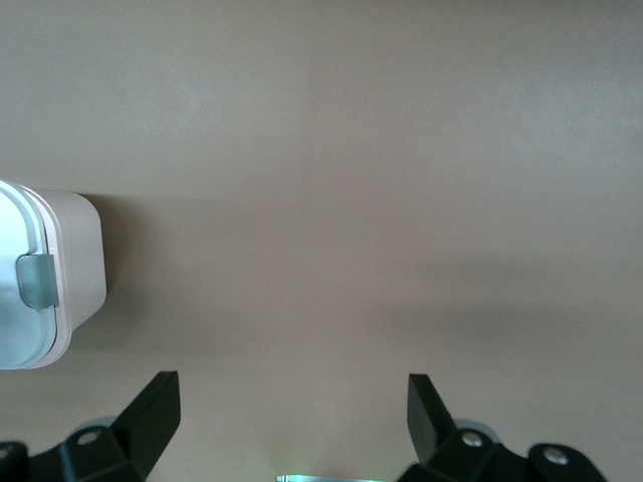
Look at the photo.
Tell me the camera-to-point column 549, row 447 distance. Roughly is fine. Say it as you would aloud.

Ten centimetres

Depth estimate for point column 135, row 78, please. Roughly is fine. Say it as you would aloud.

Fifty-six centimetres

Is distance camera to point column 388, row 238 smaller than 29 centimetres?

No

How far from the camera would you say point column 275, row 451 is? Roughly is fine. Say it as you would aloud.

Sixty-seven centimetres

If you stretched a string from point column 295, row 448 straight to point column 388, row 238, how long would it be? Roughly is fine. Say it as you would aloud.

Forty centimetres

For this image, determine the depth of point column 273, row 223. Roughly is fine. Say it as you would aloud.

Fifty-nine centimetres

